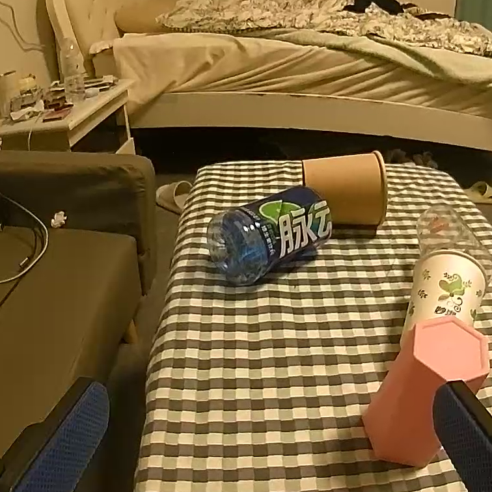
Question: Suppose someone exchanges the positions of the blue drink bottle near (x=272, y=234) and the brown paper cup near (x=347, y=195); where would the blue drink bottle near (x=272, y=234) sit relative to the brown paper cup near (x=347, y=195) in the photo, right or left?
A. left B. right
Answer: B.

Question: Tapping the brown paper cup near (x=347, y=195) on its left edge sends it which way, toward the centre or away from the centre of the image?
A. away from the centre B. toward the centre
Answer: A.

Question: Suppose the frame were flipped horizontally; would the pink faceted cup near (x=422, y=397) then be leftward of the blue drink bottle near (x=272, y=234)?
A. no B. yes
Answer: B.

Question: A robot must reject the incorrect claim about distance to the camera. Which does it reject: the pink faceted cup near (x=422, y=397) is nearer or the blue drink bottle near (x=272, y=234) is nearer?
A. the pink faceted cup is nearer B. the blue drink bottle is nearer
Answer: B.

